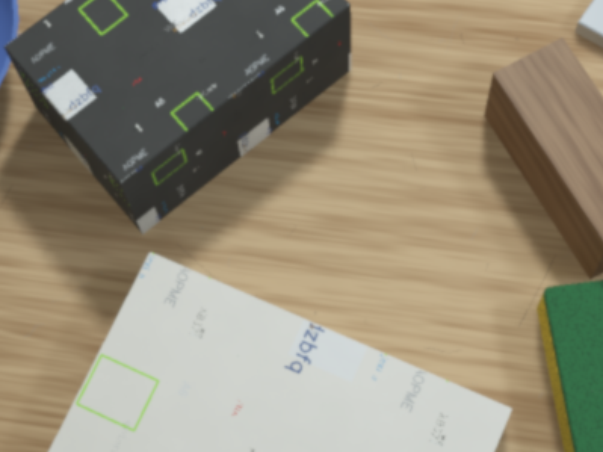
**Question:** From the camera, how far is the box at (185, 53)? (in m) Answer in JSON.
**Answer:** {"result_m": 0.778}

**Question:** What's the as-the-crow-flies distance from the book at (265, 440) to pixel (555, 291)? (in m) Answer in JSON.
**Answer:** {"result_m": 0.179}

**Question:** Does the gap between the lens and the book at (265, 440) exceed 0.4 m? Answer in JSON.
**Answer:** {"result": true}

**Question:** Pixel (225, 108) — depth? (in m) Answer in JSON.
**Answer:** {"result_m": 0.775}

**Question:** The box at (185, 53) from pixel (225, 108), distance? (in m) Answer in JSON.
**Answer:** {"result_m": 0.039}

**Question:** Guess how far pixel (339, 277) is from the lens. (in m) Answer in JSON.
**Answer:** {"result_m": 0.822}

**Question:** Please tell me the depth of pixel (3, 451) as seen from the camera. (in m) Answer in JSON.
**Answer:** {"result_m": 0.795}

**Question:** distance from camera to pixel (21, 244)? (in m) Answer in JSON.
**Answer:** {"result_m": 0.836}

